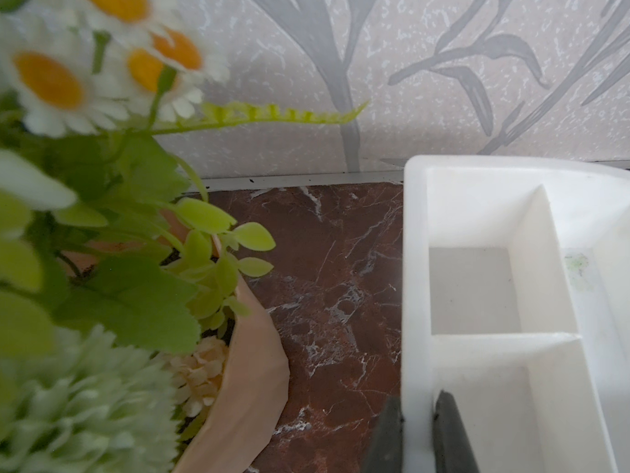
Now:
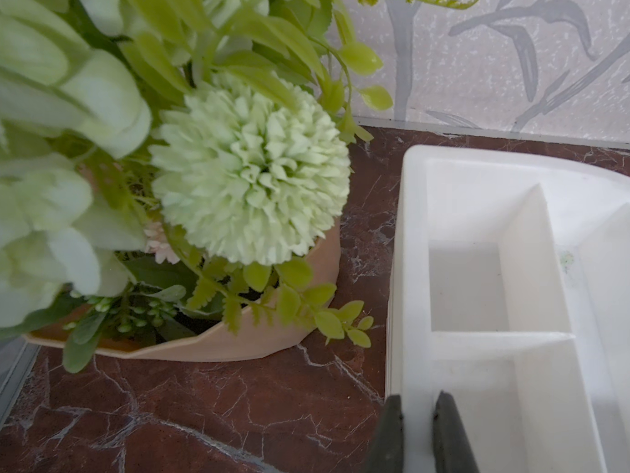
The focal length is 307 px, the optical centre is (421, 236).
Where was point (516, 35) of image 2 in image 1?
[461, 75]
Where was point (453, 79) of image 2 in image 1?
[402, 125]
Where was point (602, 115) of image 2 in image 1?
[566, 138]
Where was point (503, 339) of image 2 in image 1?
moved
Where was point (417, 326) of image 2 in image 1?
moved
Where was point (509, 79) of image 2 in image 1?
[462, 118]
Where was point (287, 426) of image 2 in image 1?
out of view
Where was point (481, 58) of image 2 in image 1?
[428, 101]
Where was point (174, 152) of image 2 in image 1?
out of view
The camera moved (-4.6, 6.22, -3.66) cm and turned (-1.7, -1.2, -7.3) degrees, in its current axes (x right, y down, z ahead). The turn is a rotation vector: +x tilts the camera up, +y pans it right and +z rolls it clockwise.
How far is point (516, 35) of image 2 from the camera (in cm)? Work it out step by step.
Match in image 1: (461, 75)
Lens distortion: small, but non-square pixels can throw off triangulation
Estimated depth ≈ 41.1 cm
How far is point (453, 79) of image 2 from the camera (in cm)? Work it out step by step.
Match in image 1: (402, 125)
Lens distortion: small, but non-square pixels can throw off triangulation
Estimated depth ≈ 46.1 cm
